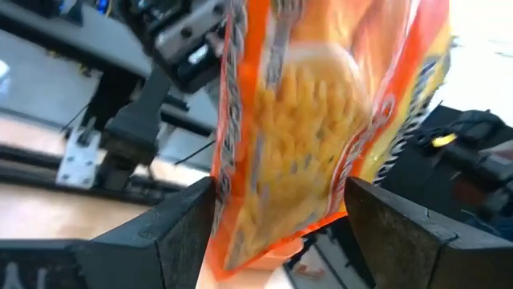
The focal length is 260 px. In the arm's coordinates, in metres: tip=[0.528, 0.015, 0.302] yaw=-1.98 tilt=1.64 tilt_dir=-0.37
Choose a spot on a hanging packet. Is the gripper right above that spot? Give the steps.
Hanging packet: at (321, 120)
Spot straight below the gripper: (282, 192)
Offset right in the image ~ -0.005 m, ignoring height (the point only appears right of the landing spot because of the viewpoint)
Offset up in the image ~ -0.010 m, ignoring height (the point only appears above the landing spot because of the viewpoint)
Image right, in the arm's axes = (cos(yaw), sin(yaw)) = (cos(-1.98), sin(-1.98)) = (-0.398, -0.917)
Image up, in the arm's axes = (-sin(yaw), cos(yaw)) = (0.917, -0.398)
Move = offset right * image right + offset up * image up = -0.005 * (-0.398, -0.917) + (-0.010) * (0.917, -0.398) = (-0.007, 0.009) m
Goal = tip + move = (0.528, 0.015) + (-0.007, 0.009) = (0.521, 0.024) m
Length of the move = sqrt((-0.007)**2 + 0.009**2) = 0.011 m
Lined up (within 0.02 m)? 0.011 < 0.02, so yes
